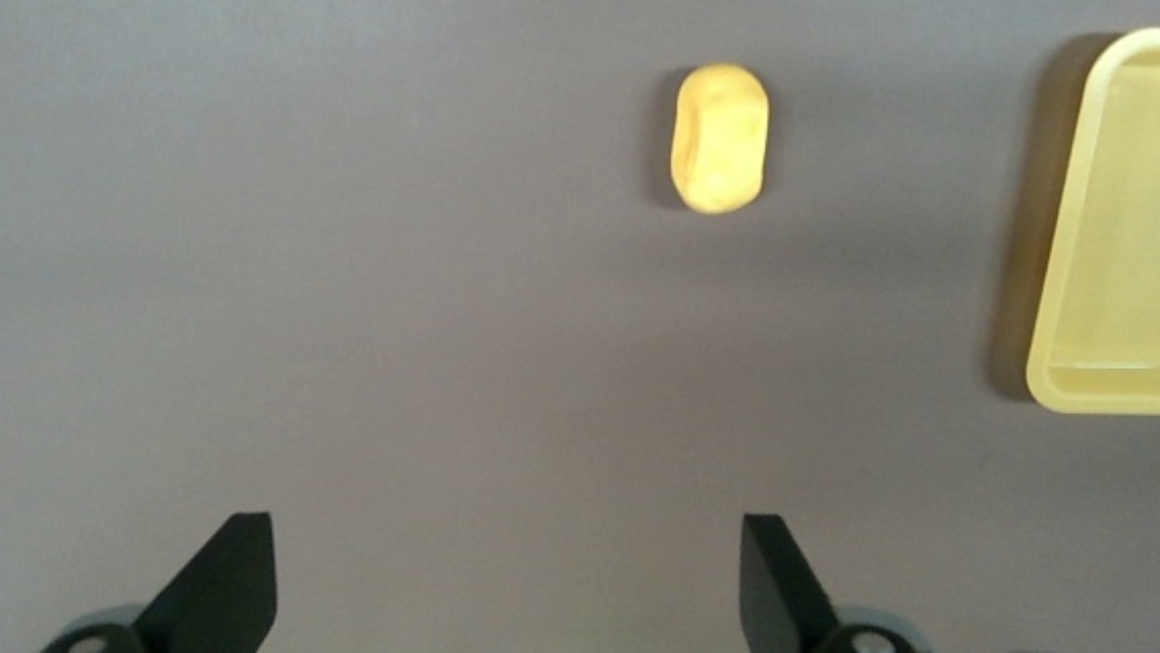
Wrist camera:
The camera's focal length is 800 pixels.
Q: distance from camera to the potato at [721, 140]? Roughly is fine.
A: Close to 47 cm.
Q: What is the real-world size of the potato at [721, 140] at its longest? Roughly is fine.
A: I'd say 9 cm.
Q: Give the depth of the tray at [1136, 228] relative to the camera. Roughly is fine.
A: It's roughly 53 cm from the lens.
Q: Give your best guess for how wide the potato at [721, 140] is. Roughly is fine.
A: My estimate is 6 cm.
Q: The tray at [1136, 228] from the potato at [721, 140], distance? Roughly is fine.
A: Roughly 30 cm.
